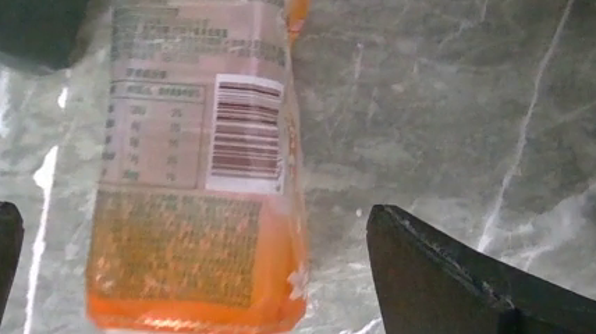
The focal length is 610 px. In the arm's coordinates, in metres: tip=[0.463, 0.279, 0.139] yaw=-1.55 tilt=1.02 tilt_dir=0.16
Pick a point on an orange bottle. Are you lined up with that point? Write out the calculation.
Orange bottle: at (209, 109)
Going straight down, the gripper lands at: (210, 218)
Gap right in the picture ≈ 0.000 m
Gap up in the picture ≈ 0.030 m
Picture right, in the arm's axes = (cos(yaw), sin(yaw)) = (cos(-1.55), sin(-1.55)) = (0.021, -1.000)
Picture up, in the arm's axes = (-sin(yaw), cos(yaw)) = (1.000, 0.021)
Move = gap right × picture right + gap up × picture up = 0.000 × (0.021, -1.000) + 0.030 × (1.000, 0.021) = (0.030, 0.001) m
Goal = tip + move = (0.463, 0.279) + (0.030, 0.001) = (0.493, 0.280) m
Length of the move = √(0.030² + 0.001²) = 0.030 m
Lined up (within 0.02 m)? 0.030 ≥ 0.02, so no
